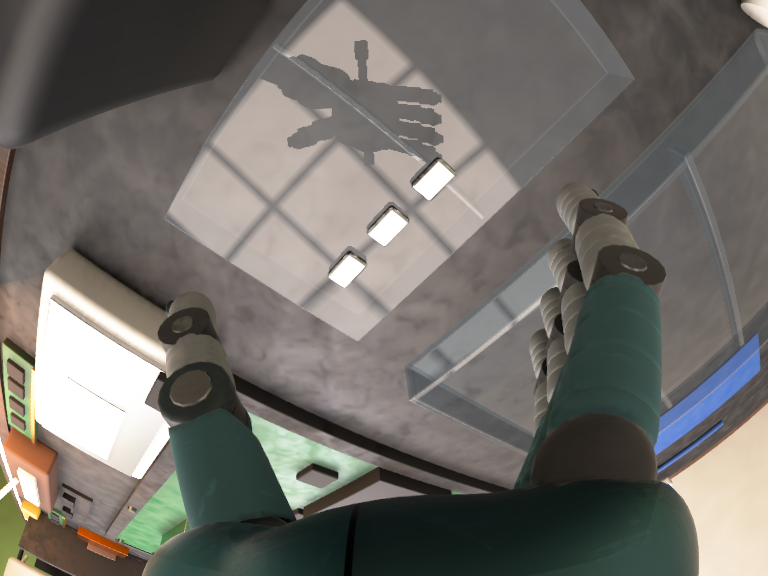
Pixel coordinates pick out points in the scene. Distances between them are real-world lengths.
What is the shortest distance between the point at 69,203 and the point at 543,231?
485mm

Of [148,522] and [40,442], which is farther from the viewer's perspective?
[148,522]

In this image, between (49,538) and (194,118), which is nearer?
(194,118)

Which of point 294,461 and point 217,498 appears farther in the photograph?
point 294,461

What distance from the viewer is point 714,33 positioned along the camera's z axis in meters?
0.220

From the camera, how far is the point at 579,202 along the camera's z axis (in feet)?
0.341

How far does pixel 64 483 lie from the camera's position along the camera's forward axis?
2.257ft

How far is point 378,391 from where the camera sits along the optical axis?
46.5 cm

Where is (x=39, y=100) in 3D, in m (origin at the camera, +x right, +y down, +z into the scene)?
(-0.107, -0.058, 0.074)

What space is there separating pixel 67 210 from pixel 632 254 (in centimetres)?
45.4

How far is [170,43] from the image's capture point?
0.436 ft

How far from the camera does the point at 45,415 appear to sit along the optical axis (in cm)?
40.0

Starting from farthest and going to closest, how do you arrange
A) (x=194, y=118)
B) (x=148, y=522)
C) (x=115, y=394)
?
1. (x=148, y=522)
2. (x=115, y=394)
3. (x=194, y=118)

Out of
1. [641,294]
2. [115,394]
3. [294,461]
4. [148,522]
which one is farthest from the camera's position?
[148,522]

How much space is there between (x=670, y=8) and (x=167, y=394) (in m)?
0.453

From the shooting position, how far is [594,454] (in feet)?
0.129

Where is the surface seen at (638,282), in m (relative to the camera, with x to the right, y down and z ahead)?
(0.053, -0.001, 0.067)

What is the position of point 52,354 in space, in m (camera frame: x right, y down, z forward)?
(-0.393, 0.079, 0.328)

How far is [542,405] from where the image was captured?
0.130m

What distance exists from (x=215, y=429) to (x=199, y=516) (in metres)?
0.023

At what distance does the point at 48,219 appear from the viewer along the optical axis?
11.80 inches

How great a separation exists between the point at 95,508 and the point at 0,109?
1.248 metres
